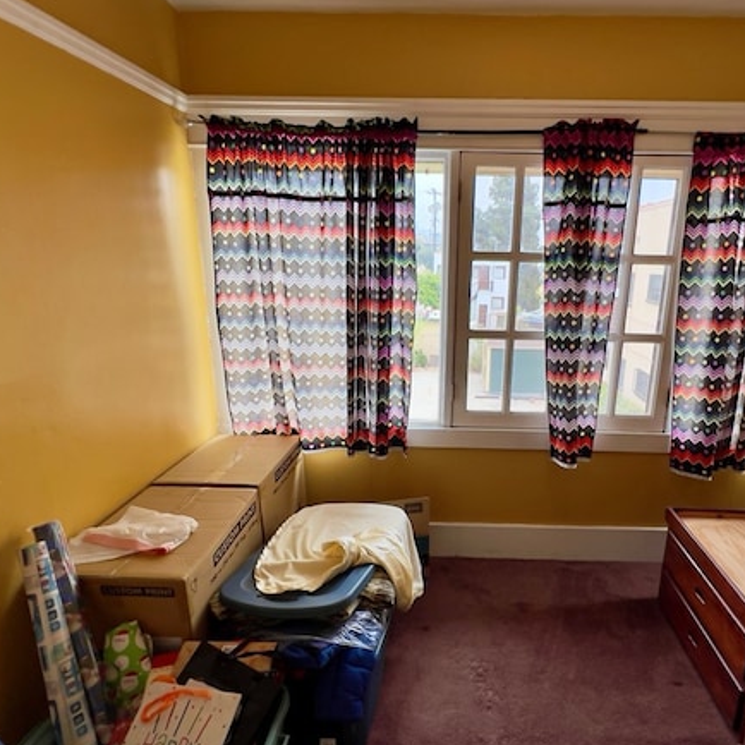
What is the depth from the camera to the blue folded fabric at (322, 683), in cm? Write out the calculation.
Edge pixels: (278, 657), (378, 657)
Actual size across the line of sight ≈ 27.7 cm
Size in pixels = 378 - 278 = 100 px
Focal length ≈ 460 px
Depth = focal length * actual size / size in pixels = 460 * 27.7 / 100 = 127.4 cm
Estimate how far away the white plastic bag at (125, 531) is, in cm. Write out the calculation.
Edge pixels: (69, 541), (198, 524)
Actual size across the line of sight ≈ 36.0 cm
Size in pixels = sqrt((198 - 69)^2 + (541 - 524)^2) = 130 px
Depth = focal length * actual size / size in pixels = 460 * 36.0 / 130 = 127.4 cm
